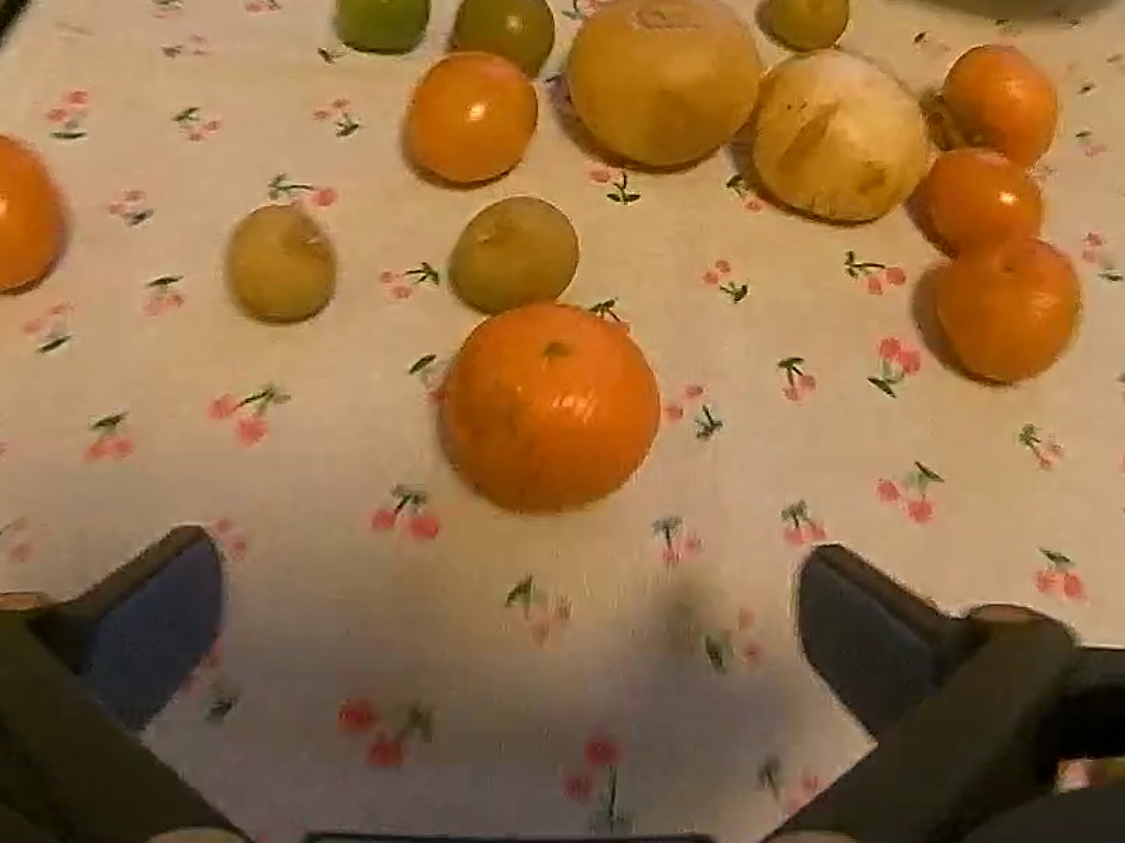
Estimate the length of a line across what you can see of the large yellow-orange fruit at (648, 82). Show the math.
Actual size ≈ 5.1 cm
Endpoints: (578, 118), (750, 32)
Apparent size = sqrt((750 - 578)^2 + (118 - 32)^2) = 192 px
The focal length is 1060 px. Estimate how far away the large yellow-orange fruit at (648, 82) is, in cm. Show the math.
Depth = focal length * actual size / apparent size = 1060 * 5.1 / 192 = 28.2 cm
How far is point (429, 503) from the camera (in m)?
0.217
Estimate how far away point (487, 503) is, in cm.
21.8
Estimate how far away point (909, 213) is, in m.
0.284
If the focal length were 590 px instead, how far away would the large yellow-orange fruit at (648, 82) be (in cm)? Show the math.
Depth = focal length * actual size / apparent size = 590 * 5.1 / 192 = 15.7 cm
